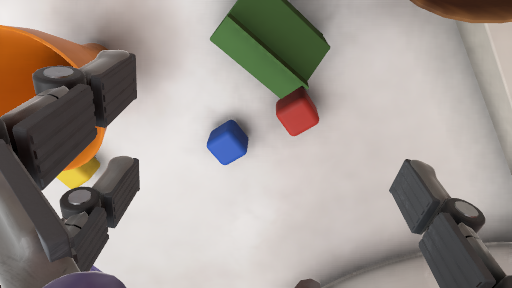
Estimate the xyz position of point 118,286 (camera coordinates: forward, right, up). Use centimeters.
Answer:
(4.6, -2.0, -2.1)

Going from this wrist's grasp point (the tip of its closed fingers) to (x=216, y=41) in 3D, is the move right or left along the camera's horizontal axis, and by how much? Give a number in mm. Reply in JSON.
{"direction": "left", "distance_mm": 39}

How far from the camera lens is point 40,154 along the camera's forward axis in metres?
0.08

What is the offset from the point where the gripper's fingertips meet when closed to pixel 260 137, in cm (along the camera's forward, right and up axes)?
(19.8, -0.2, 1.1)

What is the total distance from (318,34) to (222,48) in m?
0.08

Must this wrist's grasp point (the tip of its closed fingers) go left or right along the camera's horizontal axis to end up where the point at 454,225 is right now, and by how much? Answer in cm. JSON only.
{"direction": "right", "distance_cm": 6.6}

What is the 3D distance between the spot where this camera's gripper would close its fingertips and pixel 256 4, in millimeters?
131

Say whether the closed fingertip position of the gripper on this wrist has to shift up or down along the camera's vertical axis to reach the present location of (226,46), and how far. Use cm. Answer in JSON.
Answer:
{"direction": "up", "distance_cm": 8.2}

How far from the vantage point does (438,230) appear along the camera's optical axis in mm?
121

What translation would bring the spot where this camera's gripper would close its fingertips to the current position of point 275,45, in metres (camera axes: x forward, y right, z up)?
(0.083, 0.008, 0.078)

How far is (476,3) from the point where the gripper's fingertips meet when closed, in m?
0.14

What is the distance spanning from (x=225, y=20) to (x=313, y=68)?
7.7 centimetres

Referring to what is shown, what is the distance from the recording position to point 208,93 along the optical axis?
328 millimetres

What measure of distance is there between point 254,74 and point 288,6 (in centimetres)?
5.9

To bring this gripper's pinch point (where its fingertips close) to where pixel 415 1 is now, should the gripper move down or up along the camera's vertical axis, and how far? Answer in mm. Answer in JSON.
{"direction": "up", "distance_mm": 71}

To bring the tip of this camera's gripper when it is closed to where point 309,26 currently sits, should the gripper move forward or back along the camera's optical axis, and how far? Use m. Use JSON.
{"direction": "forward", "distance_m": 0.098}

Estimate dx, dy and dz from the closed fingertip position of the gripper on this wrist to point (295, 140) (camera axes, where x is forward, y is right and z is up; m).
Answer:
(0.198, 0.037, 0.008)

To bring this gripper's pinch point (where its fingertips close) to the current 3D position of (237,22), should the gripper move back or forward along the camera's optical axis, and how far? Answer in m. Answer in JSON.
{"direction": "forward", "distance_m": 0.066}

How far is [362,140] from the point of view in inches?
13.70

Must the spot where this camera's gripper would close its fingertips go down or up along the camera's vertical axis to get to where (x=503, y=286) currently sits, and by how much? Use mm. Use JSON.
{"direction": "down", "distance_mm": 39}
